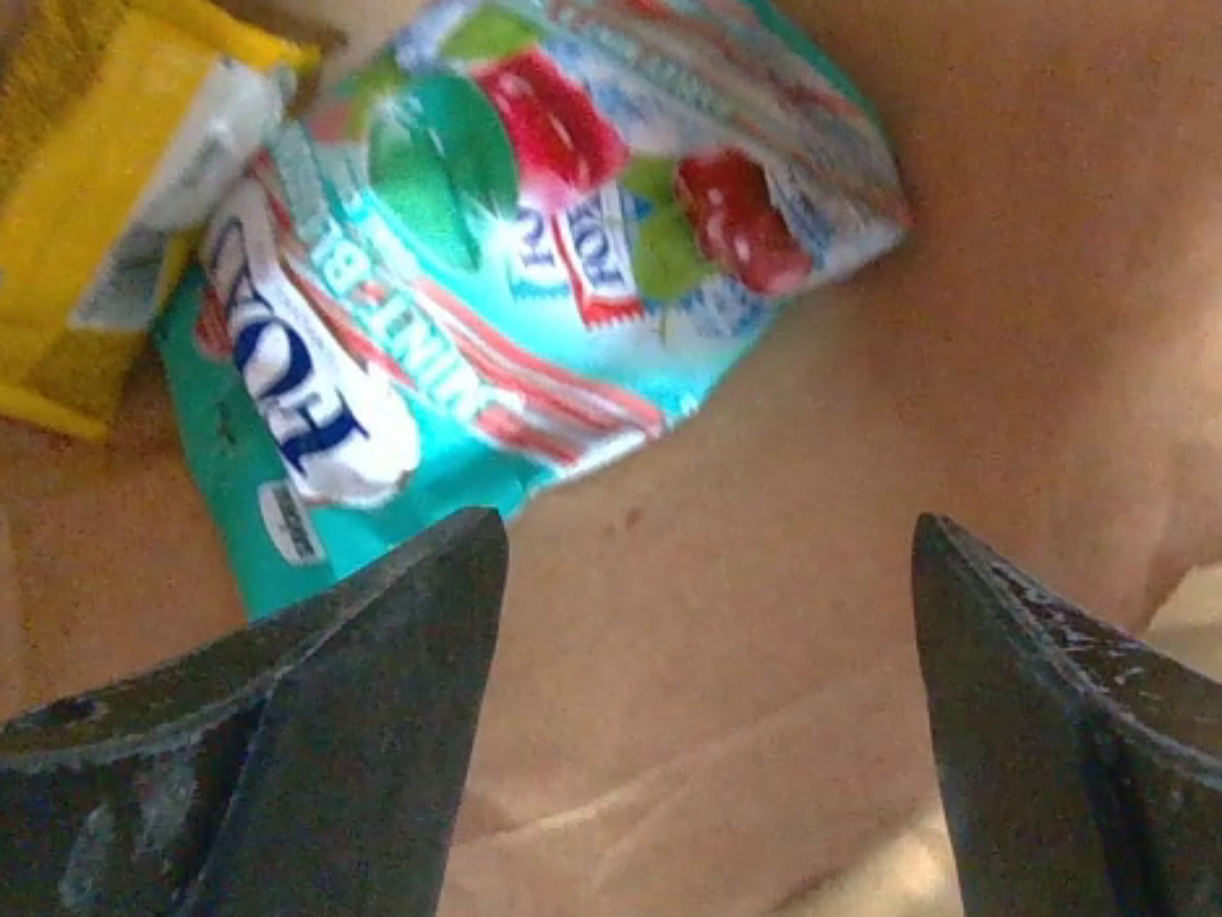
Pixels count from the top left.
Which way would a fan aimed from the yellow packet at (71,215) at the teal-and-white packet at (541,254) push the air, left or right as seen by the camera? Right
Excluding the object nearer the right edge of the view, which one remains, the teal-and-white packet at (541,254) or the yellow packet at (71,215)? The yellow packet
